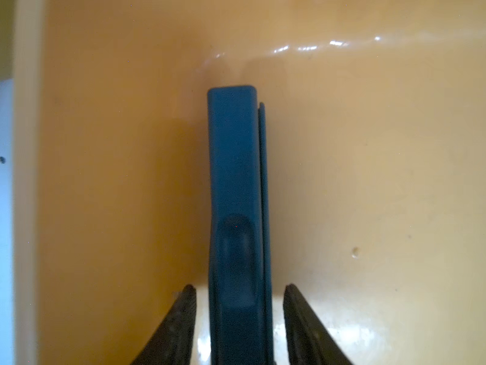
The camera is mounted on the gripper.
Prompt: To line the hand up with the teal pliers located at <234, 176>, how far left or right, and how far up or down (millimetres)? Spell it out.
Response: Left two millimetres and up fifty-three millimetres

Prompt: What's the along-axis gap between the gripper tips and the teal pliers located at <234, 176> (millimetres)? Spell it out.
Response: Eight millimetres

